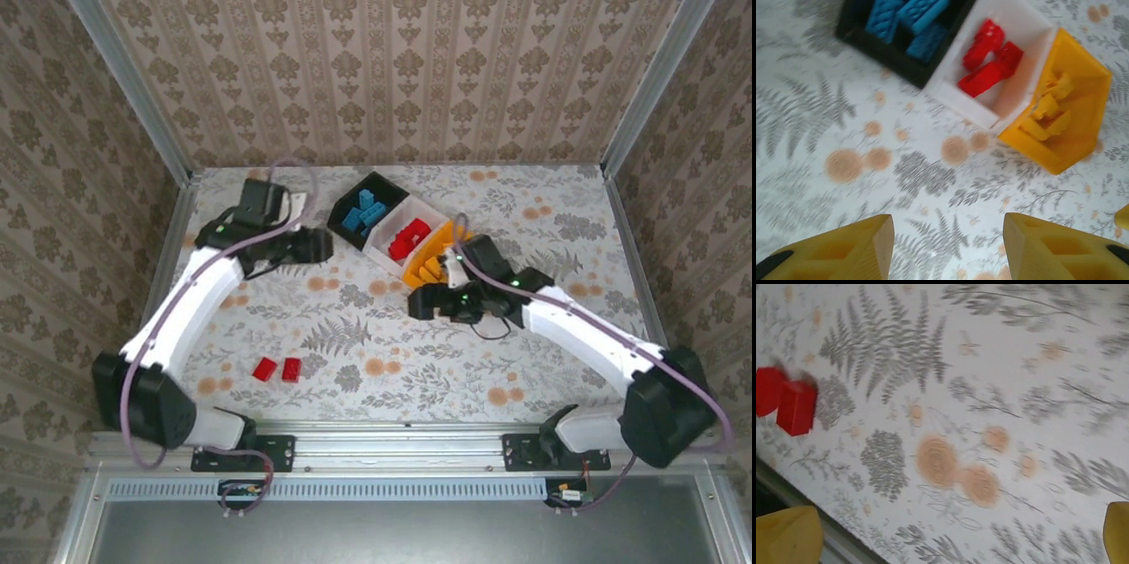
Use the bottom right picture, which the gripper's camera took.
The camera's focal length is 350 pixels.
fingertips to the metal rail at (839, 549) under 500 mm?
yes
